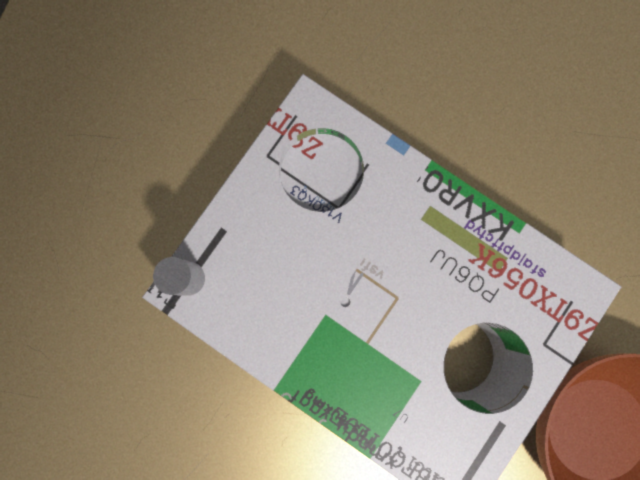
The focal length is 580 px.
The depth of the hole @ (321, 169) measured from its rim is 0.011 m.
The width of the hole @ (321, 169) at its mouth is 0.044 m.
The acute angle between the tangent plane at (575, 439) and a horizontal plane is 0 degrees.
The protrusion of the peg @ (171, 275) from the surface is 0.032 m.
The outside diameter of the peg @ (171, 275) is 0.017 m.
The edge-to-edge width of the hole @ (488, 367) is 0.045 m.
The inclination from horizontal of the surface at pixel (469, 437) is 0 degrees.
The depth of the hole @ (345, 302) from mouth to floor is 0.003 m.
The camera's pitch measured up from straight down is 6 degrees.
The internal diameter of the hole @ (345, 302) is 0.005 m.
